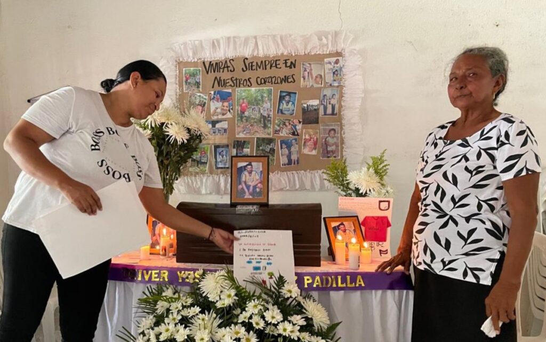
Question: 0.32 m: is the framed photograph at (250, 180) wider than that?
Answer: no

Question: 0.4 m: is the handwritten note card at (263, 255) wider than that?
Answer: no

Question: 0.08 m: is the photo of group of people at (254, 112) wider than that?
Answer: yes

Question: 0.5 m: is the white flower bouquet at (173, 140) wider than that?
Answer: no

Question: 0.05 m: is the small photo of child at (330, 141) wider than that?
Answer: yes

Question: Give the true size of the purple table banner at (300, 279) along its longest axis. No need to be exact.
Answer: Somewhere around 1.1 m.

